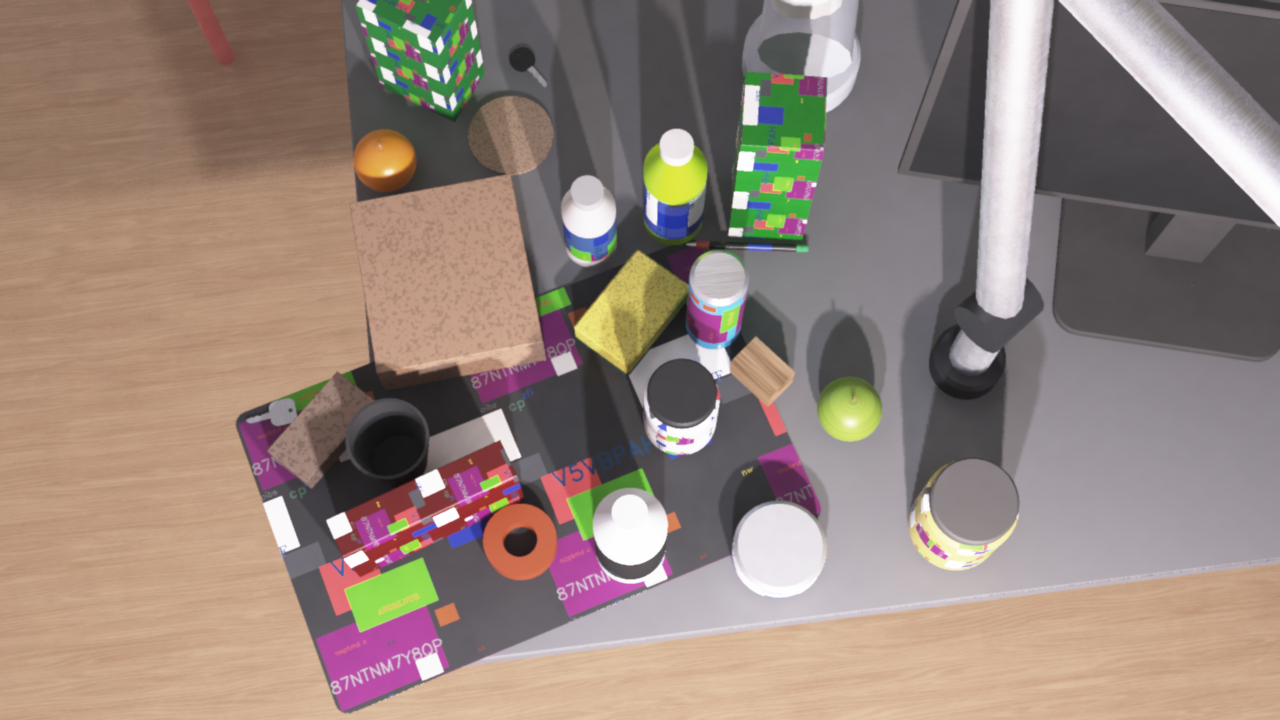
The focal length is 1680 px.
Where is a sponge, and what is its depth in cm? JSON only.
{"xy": [632, 312], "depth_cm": 158.8}
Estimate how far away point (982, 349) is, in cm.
149.5
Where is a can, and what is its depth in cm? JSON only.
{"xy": [716, 299], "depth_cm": 148.4}
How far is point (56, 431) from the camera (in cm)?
244.9
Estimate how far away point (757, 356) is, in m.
1.574
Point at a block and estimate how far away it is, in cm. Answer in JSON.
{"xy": [761, 371], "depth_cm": 156.9}
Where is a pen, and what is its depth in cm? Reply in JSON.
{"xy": [749, 246], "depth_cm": 163.6}
